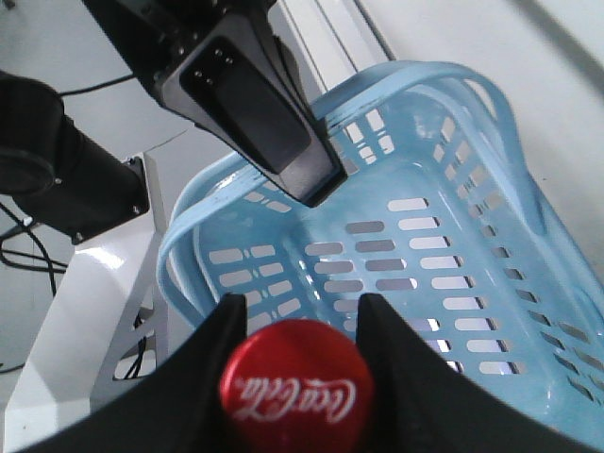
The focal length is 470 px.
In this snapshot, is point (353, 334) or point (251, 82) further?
point (353, 334)

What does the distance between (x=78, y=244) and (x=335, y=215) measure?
0.280 m

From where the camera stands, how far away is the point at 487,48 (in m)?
0.374

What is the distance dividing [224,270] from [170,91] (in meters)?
0.154

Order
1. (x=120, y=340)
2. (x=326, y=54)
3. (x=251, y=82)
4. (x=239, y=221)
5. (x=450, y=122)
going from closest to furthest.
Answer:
(x=251, y=82) → (x=450, y=122) → (x=239, y=221) → (x=120, y=340) → (x=326, y=54)

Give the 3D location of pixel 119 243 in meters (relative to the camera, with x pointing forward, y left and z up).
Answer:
(0.475, 0.185, -0.031)

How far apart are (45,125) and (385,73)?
315 millimetres

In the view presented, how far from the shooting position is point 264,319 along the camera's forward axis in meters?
0.323

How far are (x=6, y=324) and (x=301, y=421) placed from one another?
1944mm

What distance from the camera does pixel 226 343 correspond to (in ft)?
0.314

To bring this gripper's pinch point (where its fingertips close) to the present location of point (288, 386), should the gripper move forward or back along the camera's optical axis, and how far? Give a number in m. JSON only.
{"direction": "back", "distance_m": 0.044}

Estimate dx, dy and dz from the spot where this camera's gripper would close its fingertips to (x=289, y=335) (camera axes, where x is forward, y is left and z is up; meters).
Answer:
(-0.027, 0.003, 0.005)

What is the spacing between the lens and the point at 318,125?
190mm

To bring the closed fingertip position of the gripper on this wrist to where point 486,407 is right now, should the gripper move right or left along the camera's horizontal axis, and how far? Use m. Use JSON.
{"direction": "right", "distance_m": 0.027}

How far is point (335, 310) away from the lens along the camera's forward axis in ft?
1.282

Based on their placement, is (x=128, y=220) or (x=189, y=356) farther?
(x=128, y=220)

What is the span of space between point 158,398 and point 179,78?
137 millimetres

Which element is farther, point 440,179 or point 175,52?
point 440,179

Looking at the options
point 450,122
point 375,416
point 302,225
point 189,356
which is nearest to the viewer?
point 375,416

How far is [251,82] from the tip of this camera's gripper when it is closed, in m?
0.101

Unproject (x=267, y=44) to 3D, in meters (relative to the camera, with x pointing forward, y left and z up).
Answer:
(0.179, 0.013, 0.064)

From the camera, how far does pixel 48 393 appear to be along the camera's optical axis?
0.478m

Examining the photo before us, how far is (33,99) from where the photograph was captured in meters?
0.389

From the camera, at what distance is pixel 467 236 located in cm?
35.3

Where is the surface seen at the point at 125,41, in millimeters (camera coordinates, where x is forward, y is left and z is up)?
(180, 68, 66)

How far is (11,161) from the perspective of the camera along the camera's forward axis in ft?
1.217

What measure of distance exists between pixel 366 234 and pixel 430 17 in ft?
0.687
